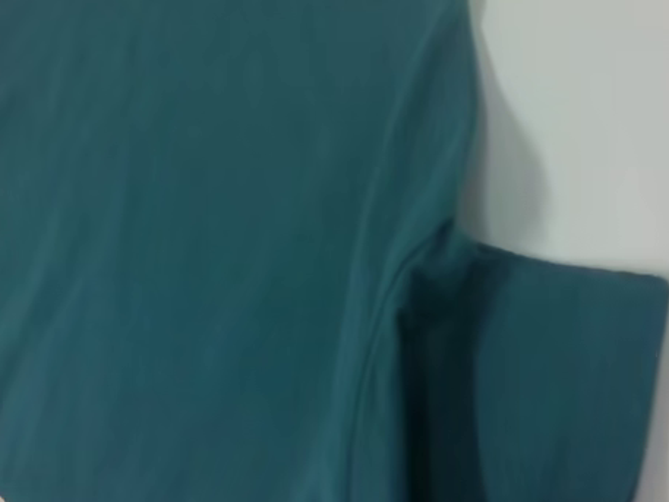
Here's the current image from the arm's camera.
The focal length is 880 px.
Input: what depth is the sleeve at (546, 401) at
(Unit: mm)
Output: That's 235 millimetres.
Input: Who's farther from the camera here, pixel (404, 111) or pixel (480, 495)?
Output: Pixel (404, 111) is further.
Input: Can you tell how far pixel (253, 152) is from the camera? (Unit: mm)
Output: The camera is 316 millimetres from pixel (253, 152).
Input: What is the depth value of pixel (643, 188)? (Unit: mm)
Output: 251 millimetres or so.
